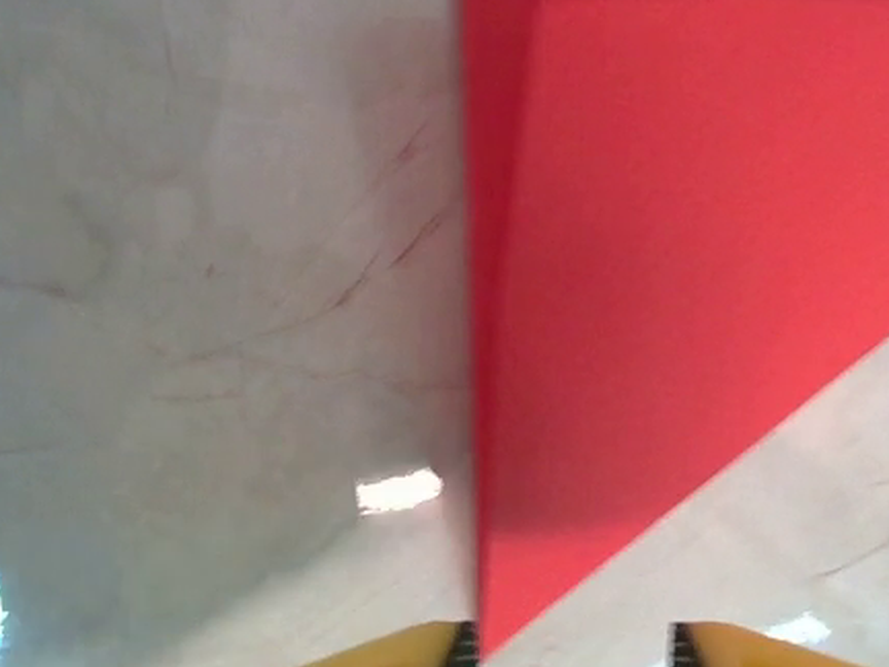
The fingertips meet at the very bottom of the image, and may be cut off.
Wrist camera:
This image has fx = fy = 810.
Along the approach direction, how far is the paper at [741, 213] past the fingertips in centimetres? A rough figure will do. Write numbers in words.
Five centimetres

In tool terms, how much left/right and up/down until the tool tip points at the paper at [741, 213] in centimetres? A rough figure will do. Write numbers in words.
Three centimetres to the right / four centimetres up

